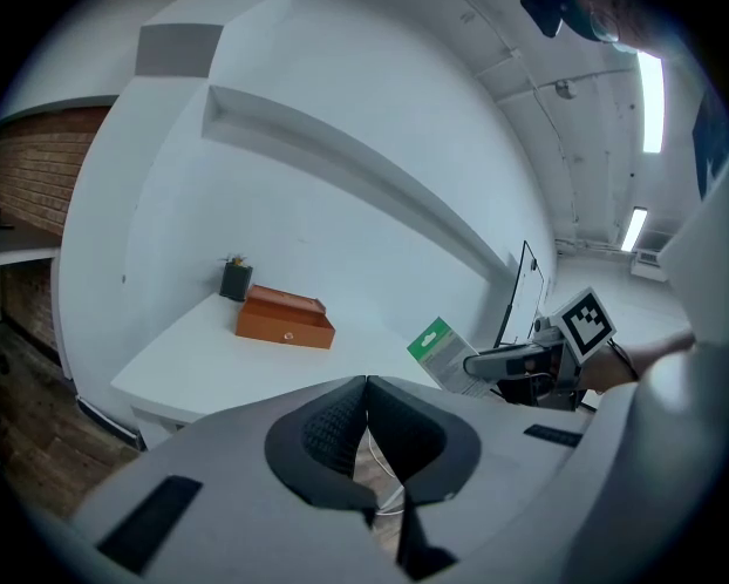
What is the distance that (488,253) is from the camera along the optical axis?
1.319 metres

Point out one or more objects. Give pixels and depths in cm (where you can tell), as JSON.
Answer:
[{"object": "wooden box", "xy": [285, 319]}, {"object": "bandage box", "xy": [445, 354], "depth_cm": 22.9}]

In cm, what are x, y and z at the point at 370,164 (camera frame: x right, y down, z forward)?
(3.1, -62.4, 75.7)

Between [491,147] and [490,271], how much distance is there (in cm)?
116.1

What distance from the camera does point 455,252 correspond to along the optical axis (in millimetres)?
1225

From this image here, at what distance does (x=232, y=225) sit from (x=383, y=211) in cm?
73.0

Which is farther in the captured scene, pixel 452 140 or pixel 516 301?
pixel 516 301

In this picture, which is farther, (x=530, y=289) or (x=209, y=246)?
(x=530, y=289)

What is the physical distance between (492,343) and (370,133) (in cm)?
244.2

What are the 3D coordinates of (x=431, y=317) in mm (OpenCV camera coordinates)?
(489, 183, 1230)

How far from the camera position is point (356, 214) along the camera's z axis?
840mm

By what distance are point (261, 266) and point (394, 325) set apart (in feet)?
2.626

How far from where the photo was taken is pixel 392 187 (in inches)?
35.28

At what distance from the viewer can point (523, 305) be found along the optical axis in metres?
1.436

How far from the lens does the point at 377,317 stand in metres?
1.013

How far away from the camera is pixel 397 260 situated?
100.2 cm

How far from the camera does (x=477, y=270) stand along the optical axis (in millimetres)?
1415
